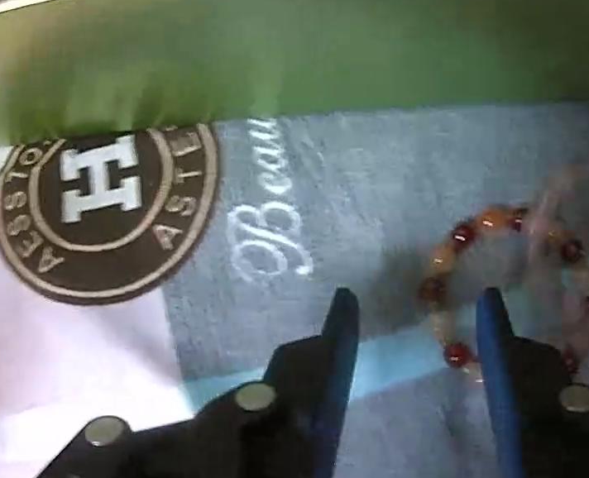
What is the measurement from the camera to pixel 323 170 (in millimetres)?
155

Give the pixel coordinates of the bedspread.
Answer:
[345, 475]

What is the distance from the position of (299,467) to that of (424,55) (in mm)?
105

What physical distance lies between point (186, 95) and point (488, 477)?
0.139 m

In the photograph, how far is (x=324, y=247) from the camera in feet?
0.490

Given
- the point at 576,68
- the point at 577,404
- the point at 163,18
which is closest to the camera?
the point at 577,404

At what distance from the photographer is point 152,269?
14.9cm

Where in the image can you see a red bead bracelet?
[458, 293]

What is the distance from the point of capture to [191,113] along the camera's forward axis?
0.500 feet

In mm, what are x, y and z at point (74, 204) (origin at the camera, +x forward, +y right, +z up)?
(154, -72, 9)

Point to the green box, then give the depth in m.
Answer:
(293, 54), 0.123 m

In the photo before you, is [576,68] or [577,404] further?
[576,68]

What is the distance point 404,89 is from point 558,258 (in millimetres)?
71

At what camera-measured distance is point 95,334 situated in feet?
0.471

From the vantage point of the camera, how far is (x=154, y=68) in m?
0.124

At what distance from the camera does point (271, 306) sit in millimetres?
146

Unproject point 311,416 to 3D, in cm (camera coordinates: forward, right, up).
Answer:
(8.1, 0.2, -2.9)

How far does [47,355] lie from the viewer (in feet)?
0.468

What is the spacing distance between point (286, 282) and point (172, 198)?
0.044 meters

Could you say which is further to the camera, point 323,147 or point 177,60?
point 323,147
